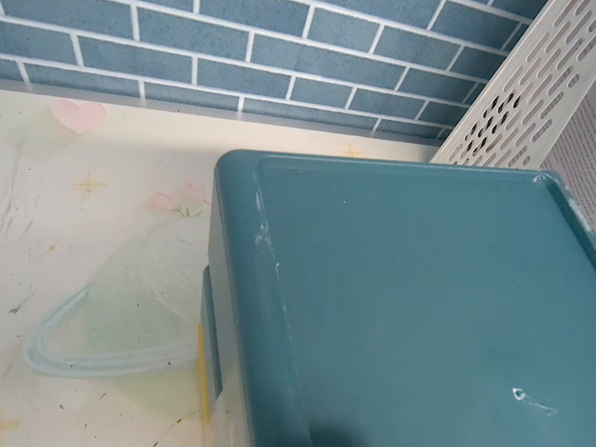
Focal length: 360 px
(1) From the camera, how far is pixel (572,149) in cm?
Solution: 33.0 cm.
(2) Camera distance of pixel (241,271) in cm?
Solution: 11.4 cm.
(3) Camera-to-pixel (491,246) range in cm?
Solution: 15.6 cm.
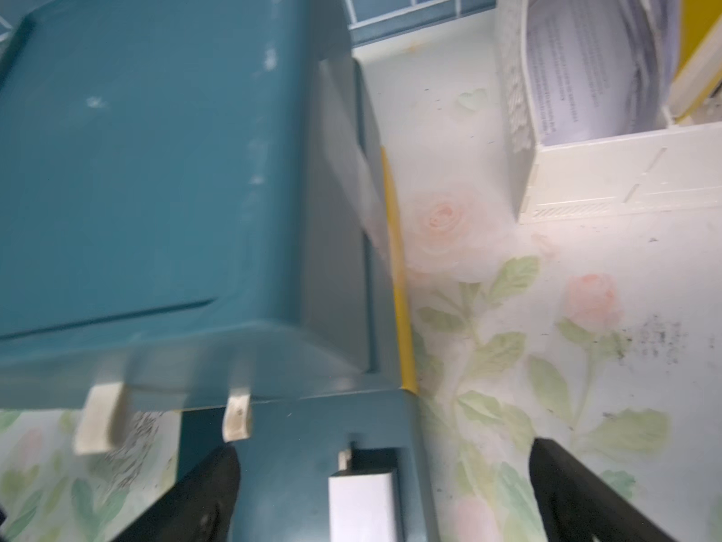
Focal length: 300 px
(4) From the camera, how far is pixel (689,148) in cm?
Solution: 20.4 cm.
(5) Camera distance of pixel (50,240) in cm?
Solution: 10.4 cm.
(6) Camera-to-pixel (591,216) range in cm?
Solution: 27.6 cm.
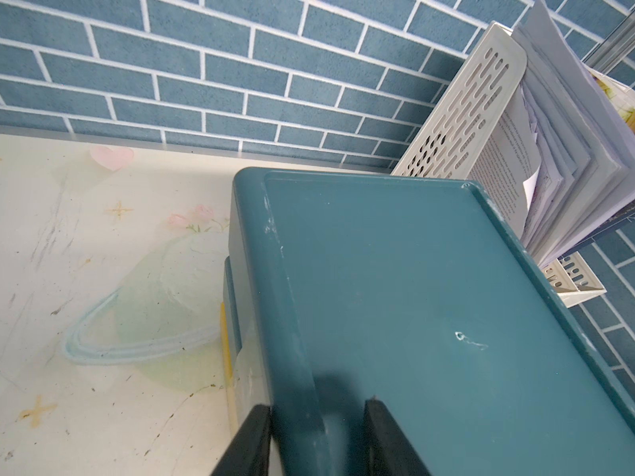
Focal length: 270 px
(7) From the camera, how far is pixel (160,287) in cm?
Solution: 31.5 cm.
(8) Camera distance of pixel (568,200) in cm?
Solution: 24.5 cm.
(9) Camera-to-pixel (209,426) range in cm?
Solution: 25.8 cm.
